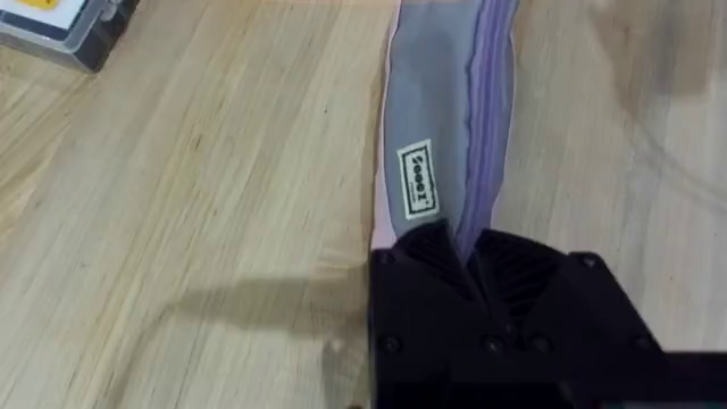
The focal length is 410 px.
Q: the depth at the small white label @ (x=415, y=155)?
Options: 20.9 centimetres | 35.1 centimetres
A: 20.9 centimetres
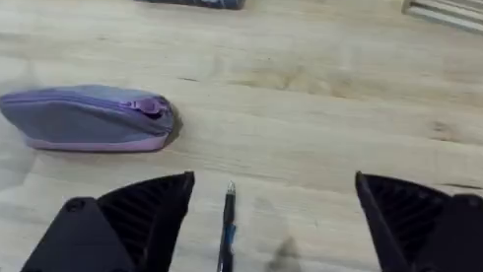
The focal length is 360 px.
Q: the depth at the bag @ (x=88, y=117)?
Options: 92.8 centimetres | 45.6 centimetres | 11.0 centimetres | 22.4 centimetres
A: 45.6 centimetres
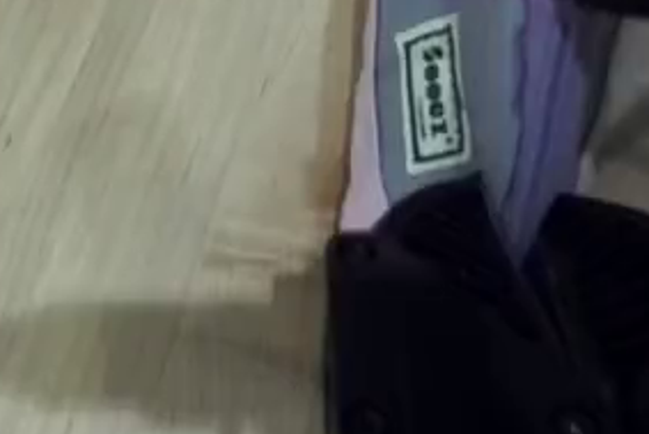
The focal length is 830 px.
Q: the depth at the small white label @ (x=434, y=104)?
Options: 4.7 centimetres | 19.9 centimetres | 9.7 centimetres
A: 19.9 centimetres
